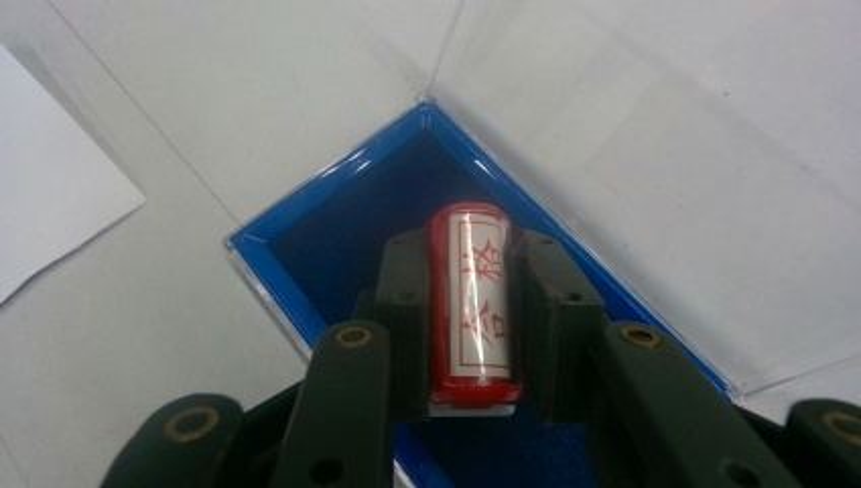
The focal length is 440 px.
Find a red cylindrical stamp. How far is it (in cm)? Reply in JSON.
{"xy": [474, 369], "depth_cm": 8.3}
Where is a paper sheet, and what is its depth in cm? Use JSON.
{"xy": [68, 194], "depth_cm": 15.6}
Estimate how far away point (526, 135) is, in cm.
17.2
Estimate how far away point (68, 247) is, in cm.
15.0
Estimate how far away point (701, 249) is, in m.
0.16
